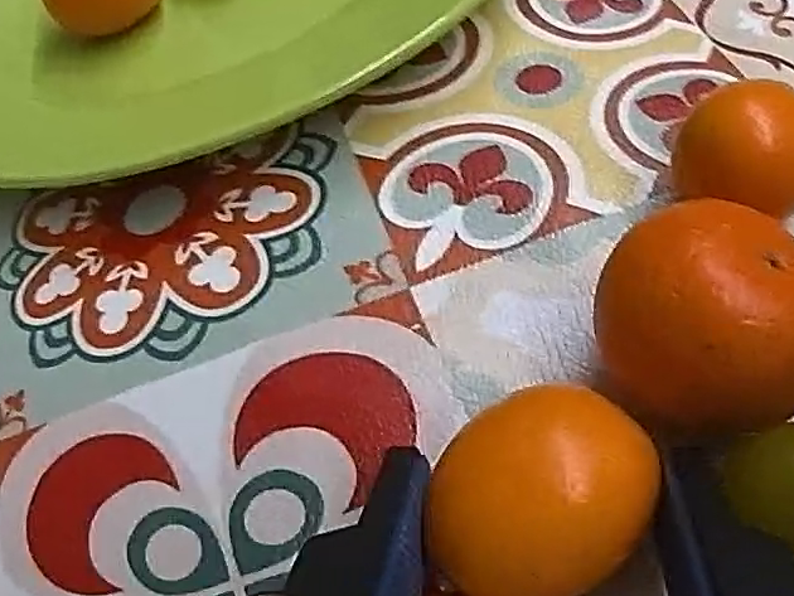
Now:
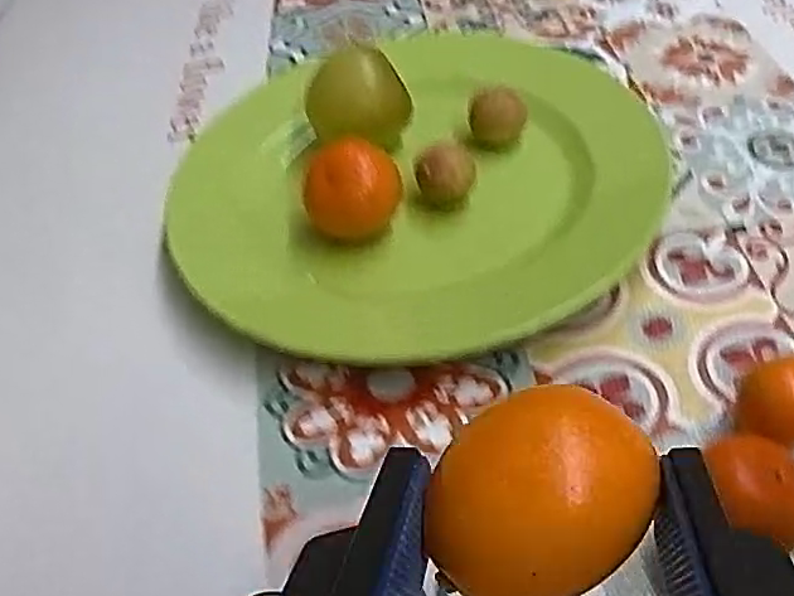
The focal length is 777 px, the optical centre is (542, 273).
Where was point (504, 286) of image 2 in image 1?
[307, 47]
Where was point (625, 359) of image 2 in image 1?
[496, 126]
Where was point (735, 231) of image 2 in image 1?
out of view
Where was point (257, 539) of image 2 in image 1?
out of view
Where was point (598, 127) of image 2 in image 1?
out of view
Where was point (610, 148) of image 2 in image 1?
out of view
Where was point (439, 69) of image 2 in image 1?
out of view
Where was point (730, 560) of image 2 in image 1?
on the gripper
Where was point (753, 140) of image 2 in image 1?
out of view
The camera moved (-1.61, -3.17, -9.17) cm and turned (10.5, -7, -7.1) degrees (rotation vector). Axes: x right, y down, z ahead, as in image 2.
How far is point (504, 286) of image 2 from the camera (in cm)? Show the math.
Same point in image 1: (307, 47)
Lens distortion: too large to triangulate
Depth by eye ≈ 28.5 cm
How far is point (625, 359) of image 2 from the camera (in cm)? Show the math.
Same point in image 1: (496, 126)
Lens distortion: small
Without the rotation = (496, 126) rotated by (-10.5, 7, 7.1) degrees = (601, 271)
Parallax in y = 271 − 359 = -88 px
Pixels from centre = 271 − 273 = -2 px
Depth = (focal length × move down − pixels from centre × move ahead) / parallax = (777 × (-3.17) − (-2) × (-9.17)) / (-88) = (-2463.09 − 18.34) / (-88) = -2481.43 / (-88) = 28.2 cm
